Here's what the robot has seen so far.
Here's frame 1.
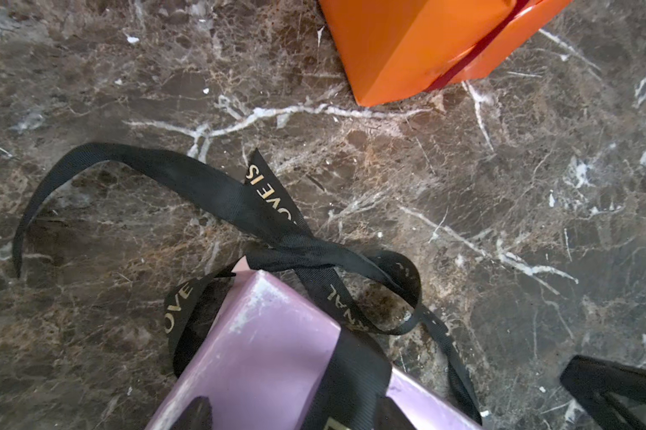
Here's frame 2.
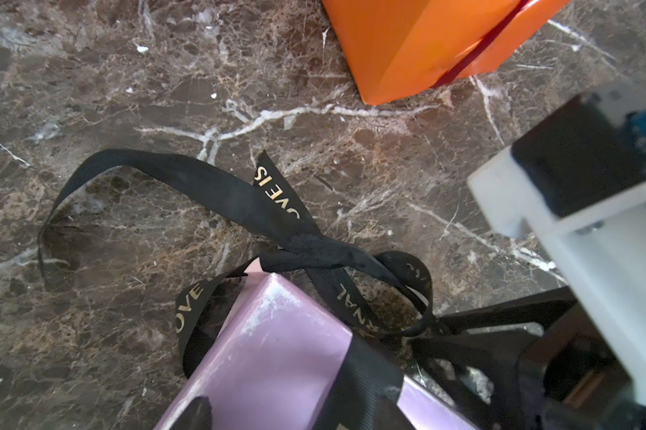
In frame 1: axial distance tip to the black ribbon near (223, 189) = 4.6 inches
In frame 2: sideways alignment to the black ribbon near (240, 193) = 1.3 inches left
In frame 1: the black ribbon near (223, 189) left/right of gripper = Left
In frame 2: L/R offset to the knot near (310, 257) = 0.5 inches right
